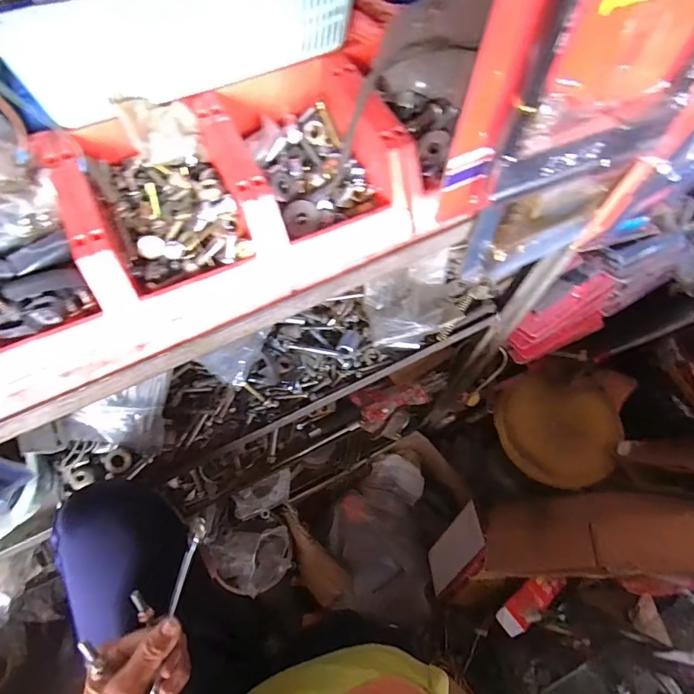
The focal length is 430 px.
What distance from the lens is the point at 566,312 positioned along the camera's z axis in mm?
743

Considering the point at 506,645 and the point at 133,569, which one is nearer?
the point at 133,569

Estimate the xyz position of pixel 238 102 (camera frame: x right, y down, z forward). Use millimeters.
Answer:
(-85, -186, 346)

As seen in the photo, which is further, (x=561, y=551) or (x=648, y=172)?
(x=561, y=551)

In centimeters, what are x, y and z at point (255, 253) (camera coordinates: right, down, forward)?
(-6.4, -6.3, 30.3)

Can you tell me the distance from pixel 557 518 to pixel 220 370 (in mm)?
739

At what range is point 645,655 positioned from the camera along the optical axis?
2.648 feet

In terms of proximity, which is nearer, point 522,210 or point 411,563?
point 522,210

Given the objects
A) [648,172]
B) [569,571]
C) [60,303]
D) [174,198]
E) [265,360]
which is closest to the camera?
[60,303]

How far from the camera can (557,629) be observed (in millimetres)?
998

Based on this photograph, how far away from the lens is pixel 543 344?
2.489 feet

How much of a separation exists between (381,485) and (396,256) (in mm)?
897

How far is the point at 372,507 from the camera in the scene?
1129 mm

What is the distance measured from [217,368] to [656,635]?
1089 millimetres

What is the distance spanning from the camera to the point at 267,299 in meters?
0.330

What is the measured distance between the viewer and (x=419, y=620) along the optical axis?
3.560 ft

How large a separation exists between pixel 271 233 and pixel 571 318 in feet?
2.058

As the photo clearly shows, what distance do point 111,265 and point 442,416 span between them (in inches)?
37.27

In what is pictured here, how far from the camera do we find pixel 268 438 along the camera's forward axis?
0.796 m

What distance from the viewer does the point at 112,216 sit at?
30.9cm

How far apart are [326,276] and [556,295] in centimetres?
52.7

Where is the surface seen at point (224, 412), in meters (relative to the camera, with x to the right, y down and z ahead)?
(-0.165, 0.088, 0.565)

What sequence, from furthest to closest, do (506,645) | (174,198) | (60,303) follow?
(506,645)
(174,198)
(60,303)
